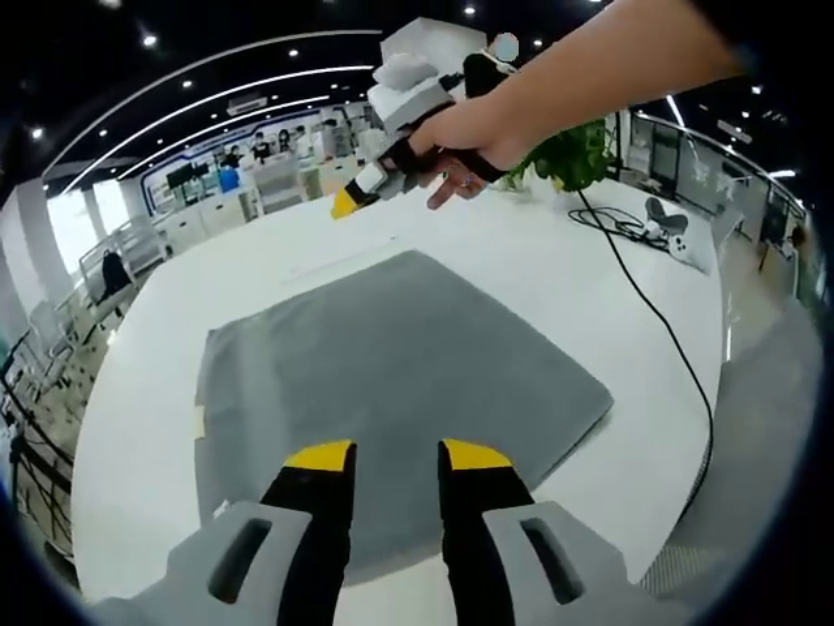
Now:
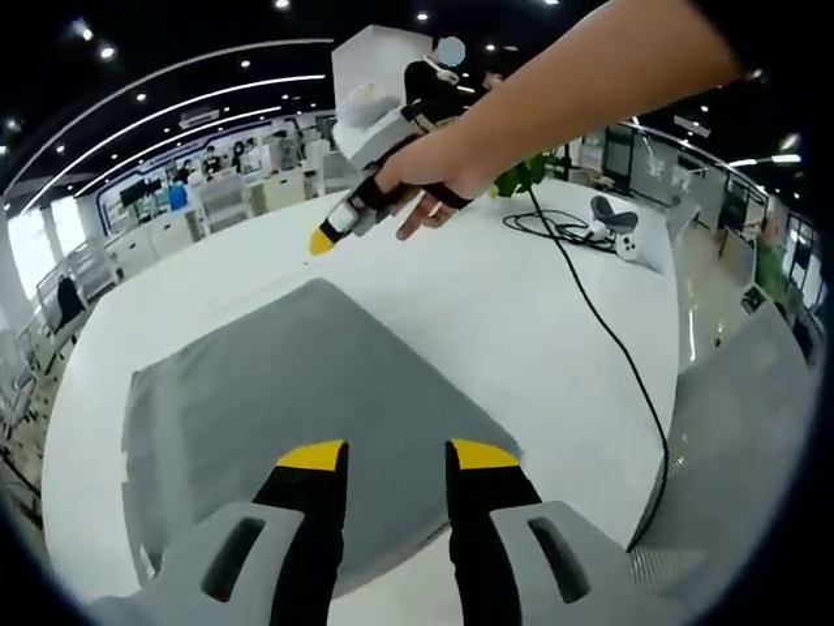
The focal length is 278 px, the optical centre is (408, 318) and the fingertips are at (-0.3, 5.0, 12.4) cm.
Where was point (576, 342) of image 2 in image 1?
[630, 332]
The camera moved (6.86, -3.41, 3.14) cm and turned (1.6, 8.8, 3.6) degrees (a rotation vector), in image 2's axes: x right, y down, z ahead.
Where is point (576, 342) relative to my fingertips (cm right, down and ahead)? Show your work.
Match in image 1: (630, 332)
Lens distortion: too large to triangulate
Depth by eye ≈ 28.9 cm
Right of the camera ≈ 20.2 cm
Down from the camera ≈ 2.9 cm
Offset = (right, down, depth) - fingertips = (20.2, 2.9, 28.9) - (-0.3, 5.0, 12.4) = (20.5, -2.1, 16.5) cm
Between the fingers? no
